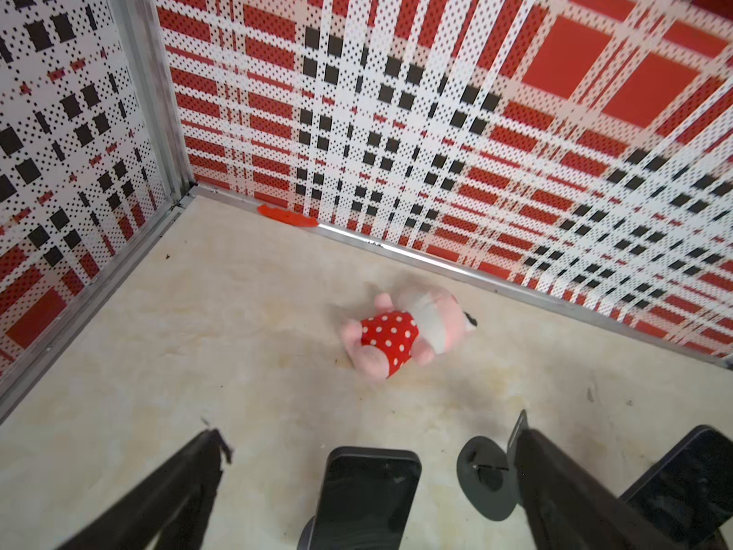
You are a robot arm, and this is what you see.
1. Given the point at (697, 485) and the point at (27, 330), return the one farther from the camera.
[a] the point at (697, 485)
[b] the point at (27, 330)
[b]
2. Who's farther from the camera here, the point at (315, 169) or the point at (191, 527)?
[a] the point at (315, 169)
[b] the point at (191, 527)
[a]
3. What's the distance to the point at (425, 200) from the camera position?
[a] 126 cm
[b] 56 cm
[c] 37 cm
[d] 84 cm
[b]
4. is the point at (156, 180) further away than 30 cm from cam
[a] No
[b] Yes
[b]
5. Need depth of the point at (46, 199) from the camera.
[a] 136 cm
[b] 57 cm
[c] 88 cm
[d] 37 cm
[d]
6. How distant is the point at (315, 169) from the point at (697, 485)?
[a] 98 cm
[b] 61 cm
[b]
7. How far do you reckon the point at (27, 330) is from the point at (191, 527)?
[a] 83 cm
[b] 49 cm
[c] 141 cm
[b]
